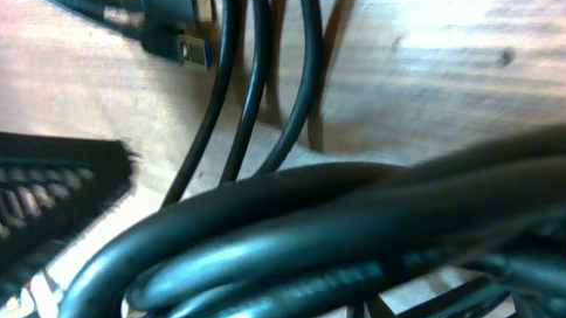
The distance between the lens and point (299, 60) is 125 mm.
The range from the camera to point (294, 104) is 135 mm.
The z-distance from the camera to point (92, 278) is 63 mm.
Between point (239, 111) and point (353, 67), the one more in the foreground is point (353, 67).
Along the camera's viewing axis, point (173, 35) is 164 mm out.
